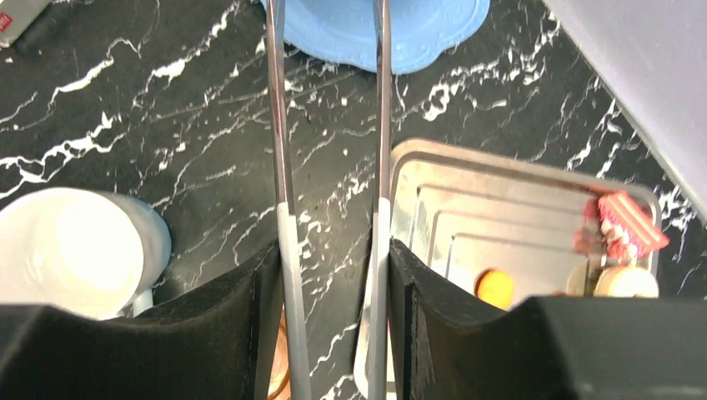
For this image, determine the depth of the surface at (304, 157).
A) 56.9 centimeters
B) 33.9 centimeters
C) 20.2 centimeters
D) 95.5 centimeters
B
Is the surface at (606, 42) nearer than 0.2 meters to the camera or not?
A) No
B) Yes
A
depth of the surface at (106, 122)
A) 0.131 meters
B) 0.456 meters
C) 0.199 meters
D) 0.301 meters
D
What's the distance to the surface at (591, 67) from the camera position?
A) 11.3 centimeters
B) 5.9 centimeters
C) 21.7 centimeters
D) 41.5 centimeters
D
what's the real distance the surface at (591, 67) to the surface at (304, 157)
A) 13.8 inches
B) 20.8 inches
A
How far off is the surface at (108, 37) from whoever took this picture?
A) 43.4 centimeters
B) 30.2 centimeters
B
